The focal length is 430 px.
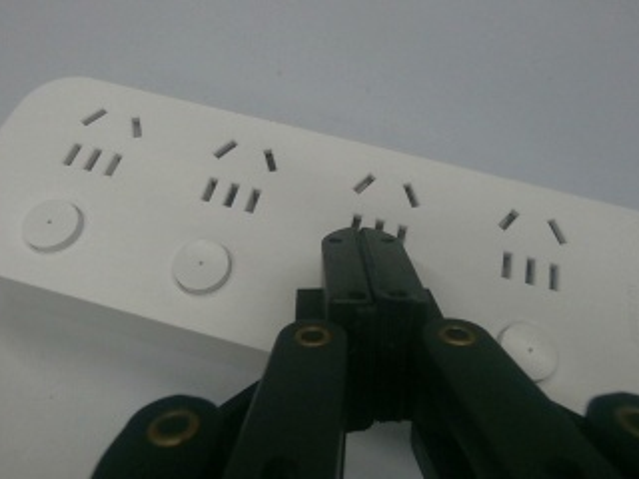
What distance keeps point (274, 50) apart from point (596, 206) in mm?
136

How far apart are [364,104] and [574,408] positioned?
0.420ft

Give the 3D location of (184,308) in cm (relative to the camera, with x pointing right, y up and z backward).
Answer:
(-3.3, -1.7, -10.4)

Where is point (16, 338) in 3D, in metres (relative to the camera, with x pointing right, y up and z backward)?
(-0.092, -0.030, -0.128)

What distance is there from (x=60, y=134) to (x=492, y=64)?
17.4 centimetres

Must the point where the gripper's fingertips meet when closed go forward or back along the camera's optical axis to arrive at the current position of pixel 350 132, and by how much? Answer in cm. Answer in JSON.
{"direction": "forward", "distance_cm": 5.8}

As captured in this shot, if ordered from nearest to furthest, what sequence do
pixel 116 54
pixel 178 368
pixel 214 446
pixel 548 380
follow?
1. pixel 214 446
2. pixel 548 380
3. pixel 178 368
4. pixel 116 54

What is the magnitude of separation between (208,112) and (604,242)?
11.9cm

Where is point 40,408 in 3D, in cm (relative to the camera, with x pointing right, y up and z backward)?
(-8.0, -4.8, -12.1)

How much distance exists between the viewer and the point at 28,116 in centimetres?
12.5

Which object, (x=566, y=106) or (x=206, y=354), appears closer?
(x=206, y=354)

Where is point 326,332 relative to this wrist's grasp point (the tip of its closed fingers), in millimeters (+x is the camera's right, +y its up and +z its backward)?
(-5, -7, 39)

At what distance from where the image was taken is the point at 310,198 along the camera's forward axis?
120mm

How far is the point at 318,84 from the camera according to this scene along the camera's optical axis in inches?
7.08

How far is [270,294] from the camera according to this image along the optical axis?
108mm

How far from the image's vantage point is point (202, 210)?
116 mm

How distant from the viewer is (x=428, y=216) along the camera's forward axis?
12.0 cm

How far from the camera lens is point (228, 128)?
128 millimetres

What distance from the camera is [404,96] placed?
18.1cm

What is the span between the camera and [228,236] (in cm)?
11.3

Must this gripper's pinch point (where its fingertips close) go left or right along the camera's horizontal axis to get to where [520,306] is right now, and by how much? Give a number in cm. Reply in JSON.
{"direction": "right", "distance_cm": 4.5}

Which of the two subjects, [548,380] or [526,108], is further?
[526,108]

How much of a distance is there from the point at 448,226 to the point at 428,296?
4.0cm

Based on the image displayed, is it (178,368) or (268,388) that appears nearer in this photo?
(268,388)

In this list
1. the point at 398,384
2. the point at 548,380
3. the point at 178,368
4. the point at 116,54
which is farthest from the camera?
the point at 116,54

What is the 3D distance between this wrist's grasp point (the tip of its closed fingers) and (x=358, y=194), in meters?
0.024

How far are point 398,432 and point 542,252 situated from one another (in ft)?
0.206
